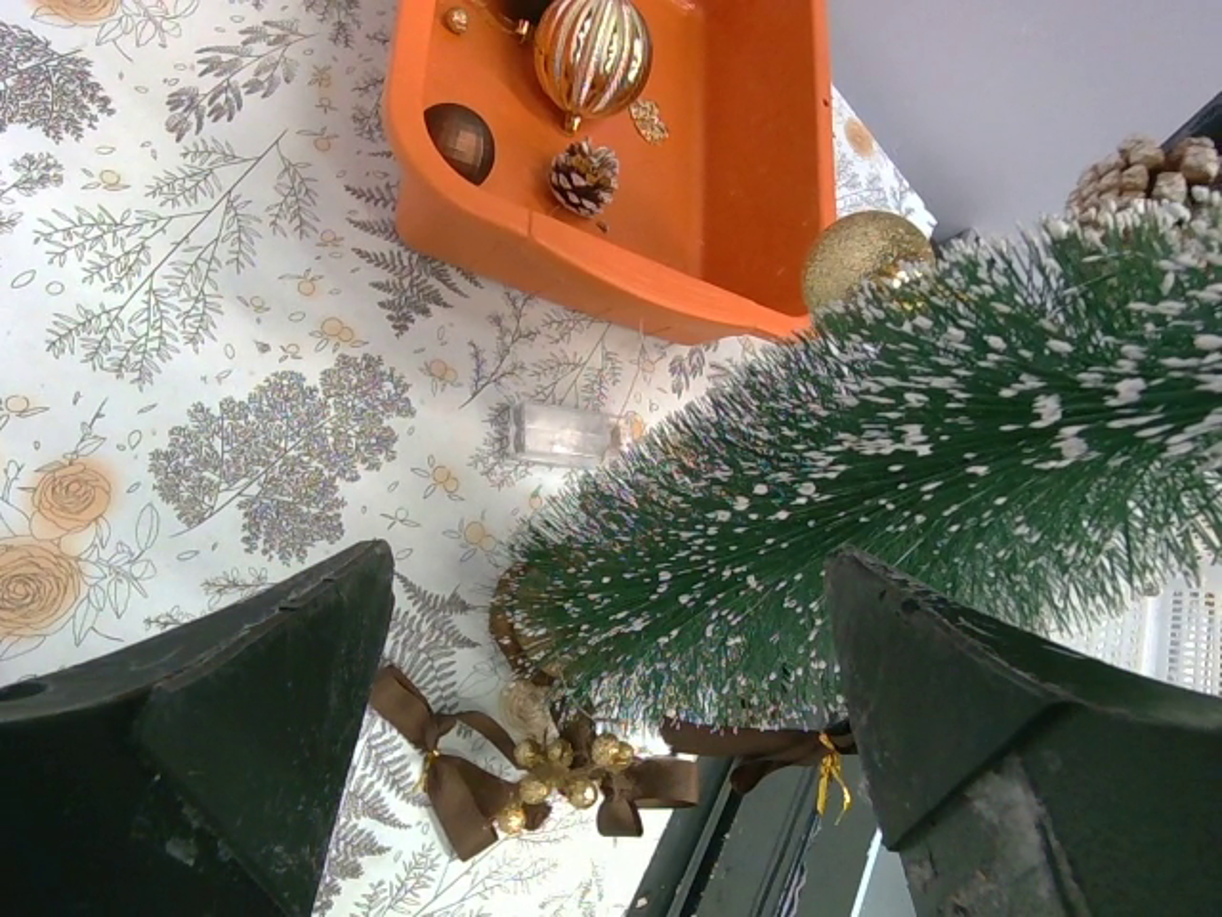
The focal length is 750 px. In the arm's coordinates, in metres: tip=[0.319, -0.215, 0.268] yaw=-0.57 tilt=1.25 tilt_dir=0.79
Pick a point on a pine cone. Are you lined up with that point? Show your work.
Pine cone: pixel (583, 176)
Going straight down, the gripper lands at: (323, 644)
Error right in the image ~ 0.105 m
Error up in the image ~ 0.280 m
Image right, in the arm's axes = (cos(yaw), sin(yaw)) = (cos(-0.57), sin(-0.57)) = (0.842, -0.540)
Image up, in the arm's axes = (-sin(yaw), cos(yaw)) = (0.540, 0.842)
Move = error right * image right + error up * image up = 0.105 * (0.842, -0.540) + 0.280 * (0.540, 0.842) = (0.240, 0.179) m
Target = tip + move = (0.319, -0.215) + (0.240, 0.179) = (0.559, -0.036) m
Distance to move = sqrt(0.240**2 + 0.179**2) = 0.299 m
Lined up (within 0.02 m)? 0.299 >= 0.02, so no
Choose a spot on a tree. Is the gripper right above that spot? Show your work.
Tree: pixel (999, 425)
Going straight down, the gripper lands at: (323, 644)
Error right in the image ~ 0.049 m
Error up in the image ~ 0.022 m
Image right, in the arm's axes = (cos(yaw), sin(yaw)) = (cos(-0.57), sin(-0.57)) = (0.842, -0.540)
Image up, in the arm's axes = (-sin(yaw), cos(yaw)) = (0.540, 0.842)
Move = error right * image right + error up * image up = 0.049 * (0.842, -0.540) + 0.022 * (0.540, 0.842) = (0.053, -0.008) m
Target = tip + move = (0.319, -0.215) + (0.053, -0.008) = (0.372, -0.223) m
Distance to move = sqrt(0.053**2 + (-0.008)**2) = 0.054 m
Lined up (within 0.02 m)? 0.054 >= 0.02, so no
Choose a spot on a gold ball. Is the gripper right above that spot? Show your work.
Gold ball: pixel (863, 247)
Going straight down, the gripper lands at: (323, 644)
Error right in the image ~ 0.077 m
Error up in the image ~ 0.095 m
Image right, in the arm's axes = (cos(yaw), sin(yaw)) = (cos(-0.57), sin(-0.57)) = (0.842, -0.540)
Image up, in the arm's axes = (-sin(yaw), cos(yaw)) = (0.540, 0.842)
Move = error right * image right + error up * image up = 0.077 * (0.842, -0.540) + 0.095 * (0.540, 0.842) = (0.116, 0.038) m
Target = tip + move = (0.319, -0.215) + (0.116, 0.038) = (0.435, -0.177) m
Distance to move = sqrt(0.116**2 + 0.038**2) = 0.122 m
Lined up (within 0.02 m)? 0.122 >= 0.02, so no
